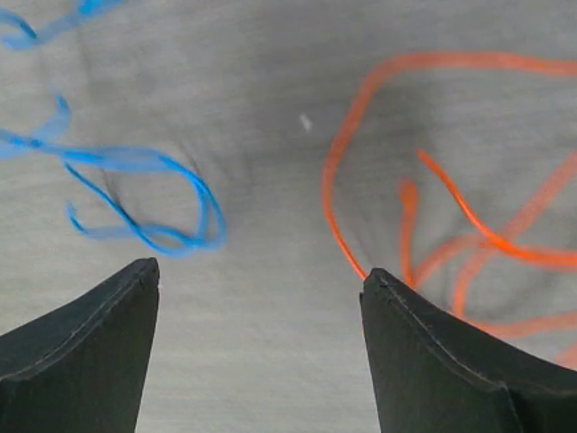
The surface at (57, 254) and the surface at (434, 73): which of them is farther from the lens?
It's the surface at (57, 254).
Please compare the surface at (393, 306) and the surface at (306, 34) and say which is nearer to the camera.
The closer one is the surface at (393, 306).
Depth estimate for the surface at (277, 279), please. [mm]
Looks like 200 millimetres.
Guess how far the surface at (459, 102) is from the lens. [mm]
Its depth is about 165 millimetres.
Range to the surface at (51, 410)? [mm]
Its depth is about 76 millimetres.
